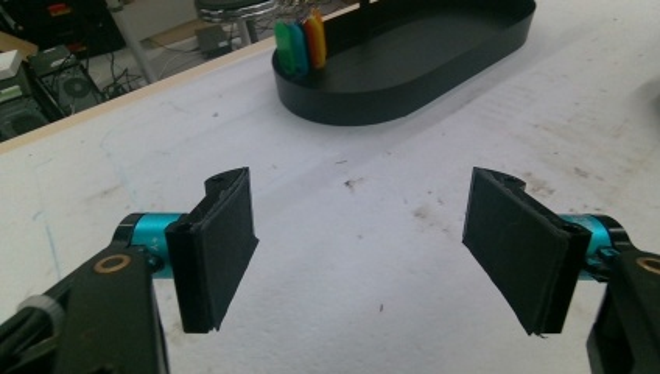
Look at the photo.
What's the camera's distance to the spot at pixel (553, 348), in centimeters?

about 14.2 cm

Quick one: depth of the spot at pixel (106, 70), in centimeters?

about 200.8 cm

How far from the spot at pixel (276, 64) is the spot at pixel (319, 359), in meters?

about 0.249 m

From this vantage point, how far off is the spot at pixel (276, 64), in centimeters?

about 30.7 cm

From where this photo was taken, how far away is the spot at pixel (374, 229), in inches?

about 7.7 in

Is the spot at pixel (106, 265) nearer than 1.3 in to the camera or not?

no

